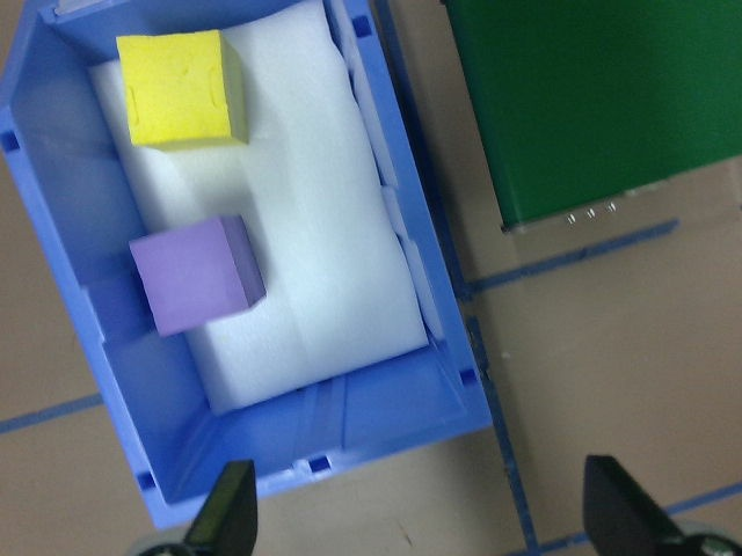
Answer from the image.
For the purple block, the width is 0.075 m.
